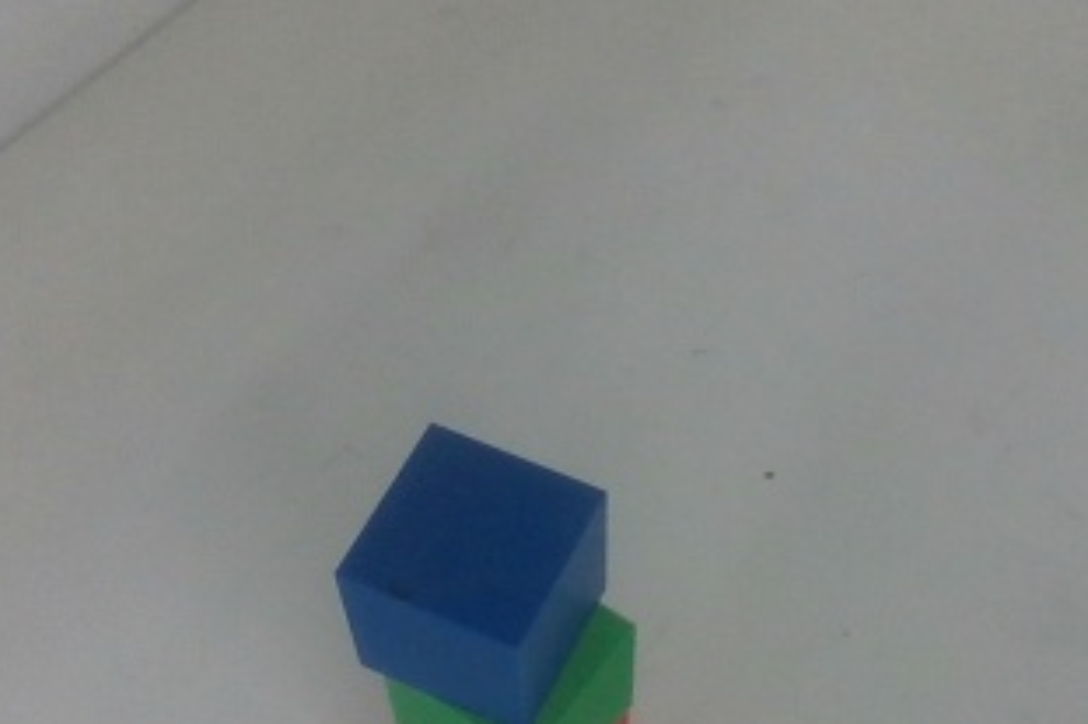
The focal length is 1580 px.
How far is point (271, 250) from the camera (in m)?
0.651
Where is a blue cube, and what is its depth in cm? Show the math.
Location: (474, 561)
Edge pixels: (416, 686), (527, 464)
Apparent span = √((527 - 416)² + (686 - 464)²) = 248 px
Actual span ≈ 6.6 cm
Distance from the camera = focal length × actual span / apparent span = 1580 × 6.6 / 248 = 42.0 cm
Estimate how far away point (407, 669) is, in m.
0.414
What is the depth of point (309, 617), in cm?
56.6
